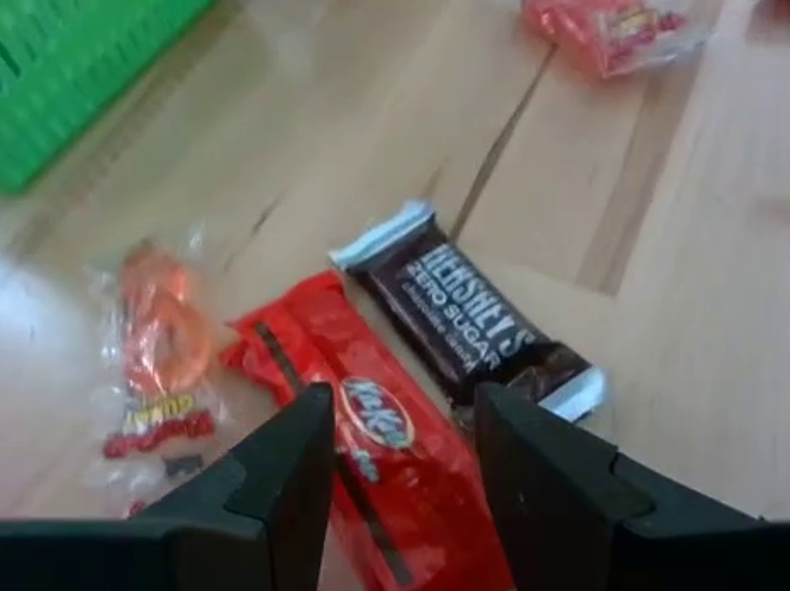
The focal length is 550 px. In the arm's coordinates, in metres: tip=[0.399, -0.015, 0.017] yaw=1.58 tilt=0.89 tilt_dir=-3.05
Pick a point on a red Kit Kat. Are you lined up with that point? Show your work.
Red Kit Kat: pixel (377, 444)
Going straight down, the gripper lands at: (407, 422)
Offset right in the picture ~ -0.006 m
Offset up in the picture ~ -0.006 m
Picture right, in the arm's axes = (cos(yaw), sin(yaw)) = (cos(1.58), sin(1.58)) = (-0.009, 1.000)
Picture up, in the arm's axes = (-sin(yaw), cos(yaw)) = (-1.000, -0.009)
Move = offset right * picture right + offset up * picture up = -0.006 * (-0.009, 1.000) + (-0.006) * (-1.000, -0.009) = (0.006, -0.006) m
New position = tip + move = (0.399, -0.015) + (0.006, -0.006) = (0.405, -0.021) m
Length of the move = sqrt(0.006**2 + (-0.006)**2) = 0.008 m
Lined up (within 0.02 m)? 0.008 < 0.02, so yes
